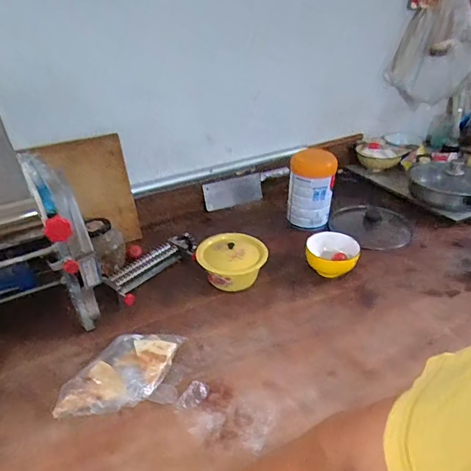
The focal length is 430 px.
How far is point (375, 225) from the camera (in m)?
1.259
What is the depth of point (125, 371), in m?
0.859
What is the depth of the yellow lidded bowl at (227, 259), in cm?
108.7
